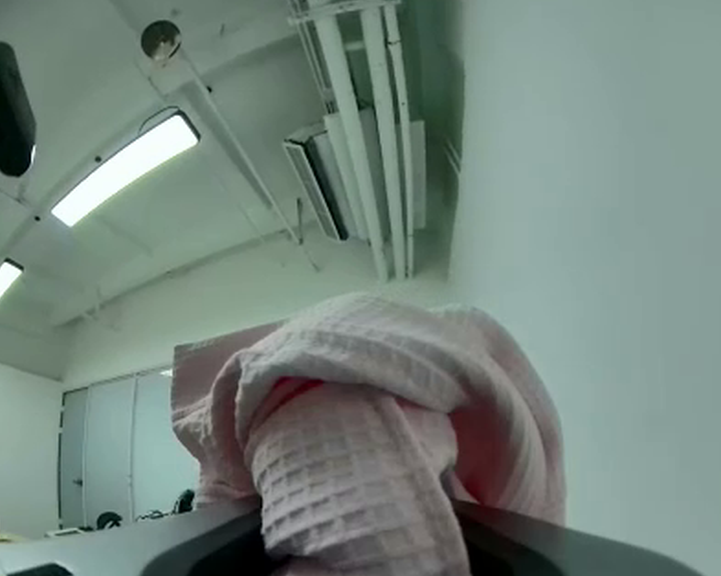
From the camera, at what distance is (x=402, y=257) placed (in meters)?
2.390

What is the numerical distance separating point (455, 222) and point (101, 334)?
15.898ft

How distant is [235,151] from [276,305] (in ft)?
4.782

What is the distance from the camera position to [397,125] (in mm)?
1412

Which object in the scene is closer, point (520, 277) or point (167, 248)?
point (520, 277)

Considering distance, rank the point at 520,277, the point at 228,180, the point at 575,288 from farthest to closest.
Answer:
the point at 228,180 → the point at 520,277 → the point at 575,288

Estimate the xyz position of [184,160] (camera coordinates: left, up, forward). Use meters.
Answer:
(1.411, 1.107, 2.029)

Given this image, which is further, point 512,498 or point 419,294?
point 419,294

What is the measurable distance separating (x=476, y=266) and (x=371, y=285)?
3.908 feet

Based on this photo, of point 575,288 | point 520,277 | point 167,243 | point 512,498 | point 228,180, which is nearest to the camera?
point 512,498

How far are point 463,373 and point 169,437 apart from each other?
3.612 m

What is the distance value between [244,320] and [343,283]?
1.108m

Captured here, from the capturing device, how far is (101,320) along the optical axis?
10.936 ft

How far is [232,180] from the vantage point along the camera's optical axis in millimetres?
2319

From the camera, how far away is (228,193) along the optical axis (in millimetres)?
2351

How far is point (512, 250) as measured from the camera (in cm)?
112.9

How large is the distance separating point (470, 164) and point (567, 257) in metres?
0.854

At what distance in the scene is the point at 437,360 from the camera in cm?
8.8

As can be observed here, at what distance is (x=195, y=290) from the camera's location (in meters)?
3.083

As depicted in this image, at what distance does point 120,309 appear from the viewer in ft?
10.849

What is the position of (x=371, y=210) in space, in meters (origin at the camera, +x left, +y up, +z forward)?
(-0.075, 0.536, 1.913)

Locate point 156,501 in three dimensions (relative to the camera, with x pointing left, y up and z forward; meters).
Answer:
(2.434, -2.356, 2.125)

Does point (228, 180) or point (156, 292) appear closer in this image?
point (228, 180)
